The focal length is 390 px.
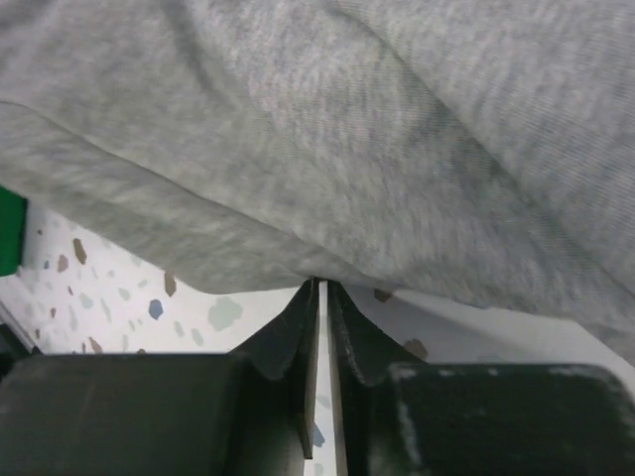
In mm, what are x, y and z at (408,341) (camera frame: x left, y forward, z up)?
(-31, 146, -36)

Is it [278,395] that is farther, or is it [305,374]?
[305,374]

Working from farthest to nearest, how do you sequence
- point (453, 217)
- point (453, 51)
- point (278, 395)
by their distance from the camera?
point (453, 217)
point (453, 51)
point (278, 395)

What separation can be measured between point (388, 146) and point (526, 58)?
0.04m

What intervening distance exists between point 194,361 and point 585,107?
7.9 centimetres

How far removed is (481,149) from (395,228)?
0.099 ft

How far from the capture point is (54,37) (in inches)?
5.89

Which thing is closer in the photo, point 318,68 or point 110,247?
point 318,68

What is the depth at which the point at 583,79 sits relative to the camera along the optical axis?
7.1cm

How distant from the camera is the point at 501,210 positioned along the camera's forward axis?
0.320 ft

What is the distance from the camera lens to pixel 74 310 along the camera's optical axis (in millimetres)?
303

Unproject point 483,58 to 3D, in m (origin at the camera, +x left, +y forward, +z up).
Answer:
(-0.032, 0.078, 0.038)

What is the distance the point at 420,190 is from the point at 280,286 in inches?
2.82

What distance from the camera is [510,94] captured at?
0.251 ft

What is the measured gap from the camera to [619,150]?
7.1 centimetres

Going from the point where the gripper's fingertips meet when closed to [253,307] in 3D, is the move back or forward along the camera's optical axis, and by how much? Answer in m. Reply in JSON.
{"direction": "forward", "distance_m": 0.041}

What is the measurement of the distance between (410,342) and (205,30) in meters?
0.13

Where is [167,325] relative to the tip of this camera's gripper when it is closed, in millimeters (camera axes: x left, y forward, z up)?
(94, 84, -31)

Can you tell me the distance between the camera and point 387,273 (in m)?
0.12

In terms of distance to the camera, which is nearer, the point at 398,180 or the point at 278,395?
the point at 278,395

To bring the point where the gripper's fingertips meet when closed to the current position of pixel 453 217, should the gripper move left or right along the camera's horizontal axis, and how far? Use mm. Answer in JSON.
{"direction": "right", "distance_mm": 35}

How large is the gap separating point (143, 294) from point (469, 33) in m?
0.23

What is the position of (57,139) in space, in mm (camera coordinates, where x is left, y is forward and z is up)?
(98, 141, 38)

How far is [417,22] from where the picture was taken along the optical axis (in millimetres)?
84

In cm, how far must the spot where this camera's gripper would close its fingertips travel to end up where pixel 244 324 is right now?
6.4

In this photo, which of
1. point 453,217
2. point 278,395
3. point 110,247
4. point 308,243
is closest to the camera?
point 278,395

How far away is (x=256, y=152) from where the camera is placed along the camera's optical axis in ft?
0.42
